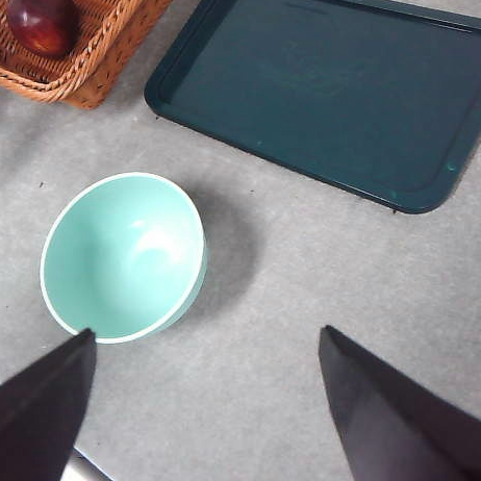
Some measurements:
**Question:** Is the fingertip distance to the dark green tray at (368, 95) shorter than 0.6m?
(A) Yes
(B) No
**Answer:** (A)

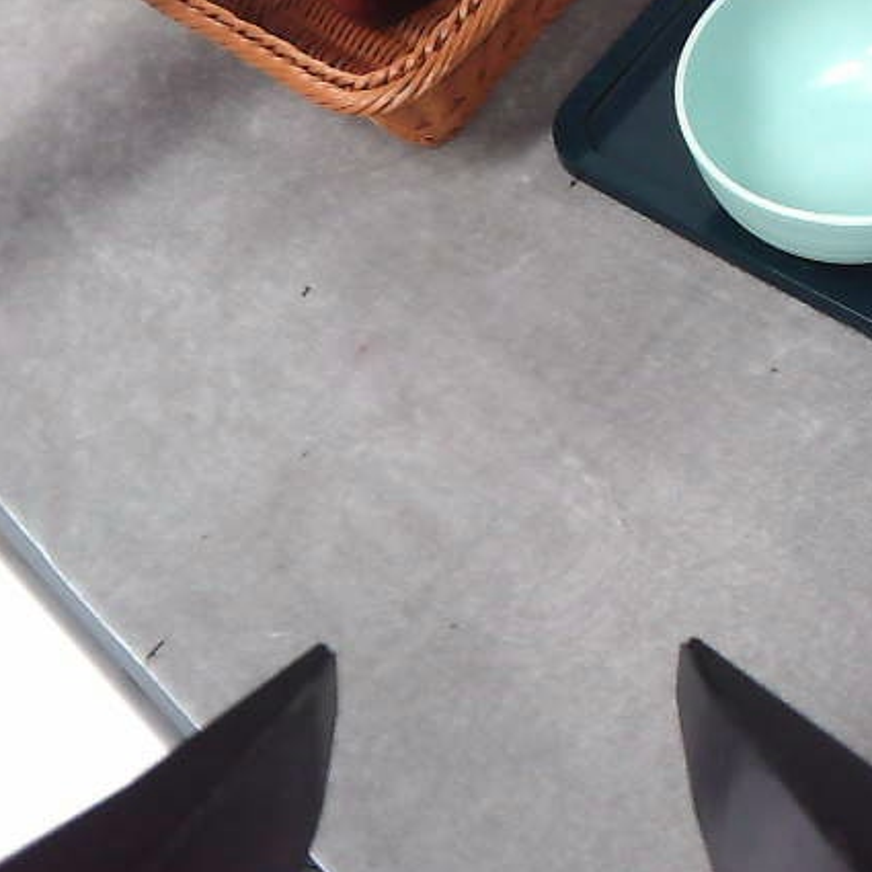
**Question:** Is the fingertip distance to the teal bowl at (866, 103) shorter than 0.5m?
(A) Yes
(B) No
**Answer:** (A)

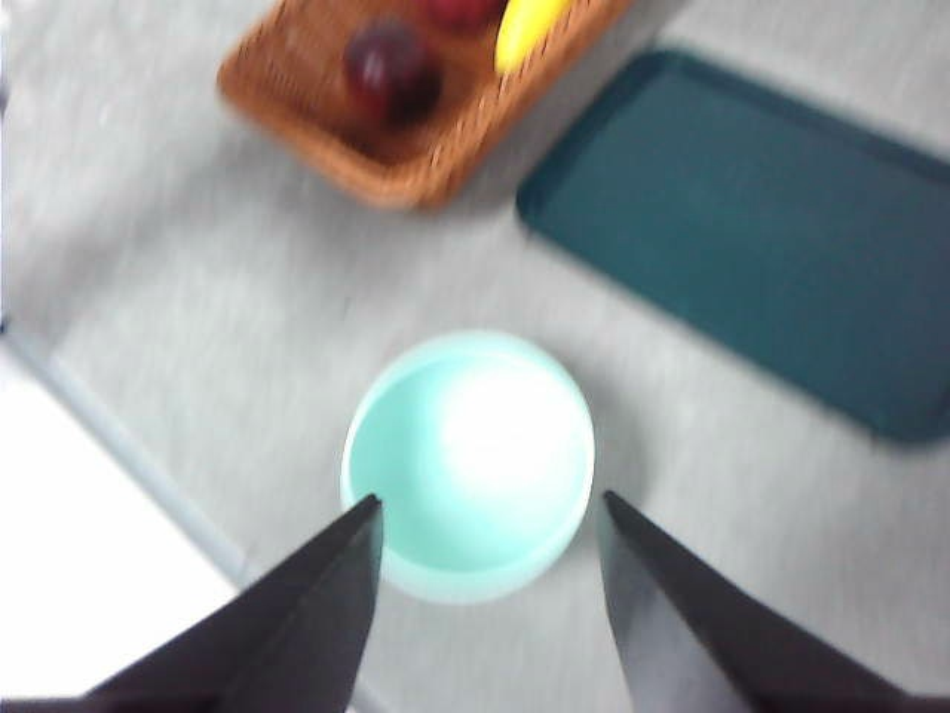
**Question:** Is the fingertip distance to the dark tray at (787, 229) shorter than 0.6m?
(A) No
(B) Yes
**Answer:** (B)

